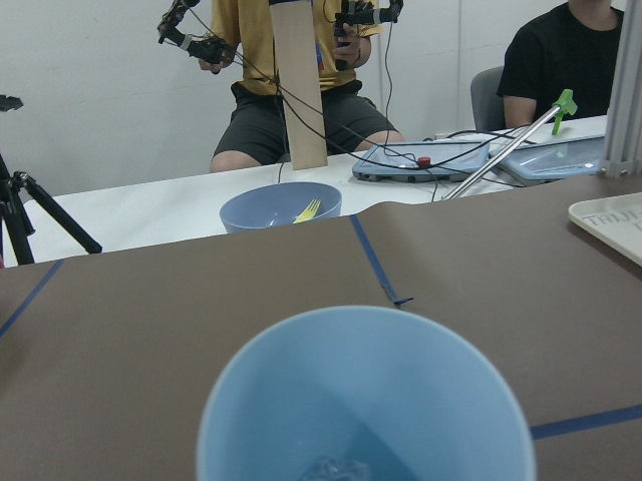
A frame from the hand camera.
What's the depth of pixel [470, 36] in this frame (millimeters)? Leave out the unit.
2400
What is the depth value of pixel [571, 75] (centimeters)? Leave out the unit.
145.7
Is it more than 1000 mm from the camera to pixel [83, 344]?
no
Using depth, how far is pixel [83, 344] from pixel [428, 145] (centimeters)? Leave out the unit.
93.0
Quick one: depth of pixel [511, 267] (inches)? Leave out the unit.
19.0
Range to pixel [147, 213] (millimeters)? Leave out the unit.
1047
